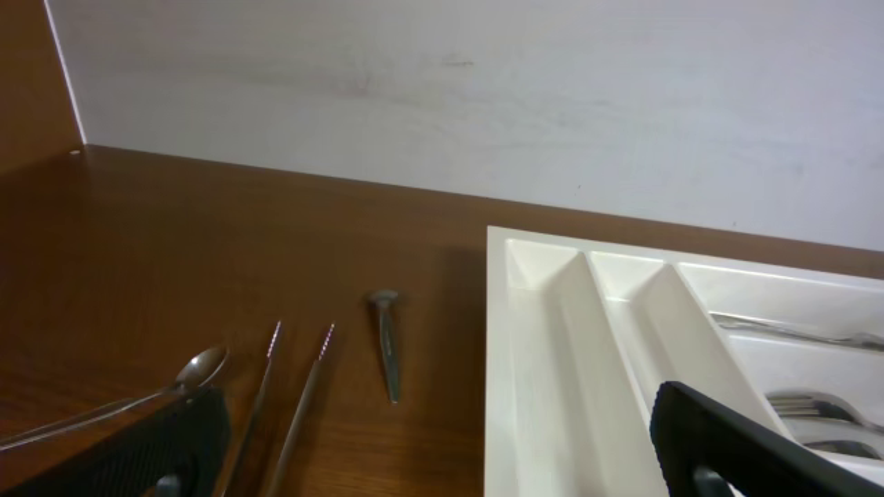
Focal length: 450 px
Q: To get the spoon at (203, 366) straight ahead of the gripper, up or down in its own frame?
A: Down
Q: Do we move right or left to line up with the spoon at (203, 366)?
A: Left
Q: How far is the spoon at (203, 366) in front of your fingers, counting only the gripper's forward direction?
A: Roughly 169 mm
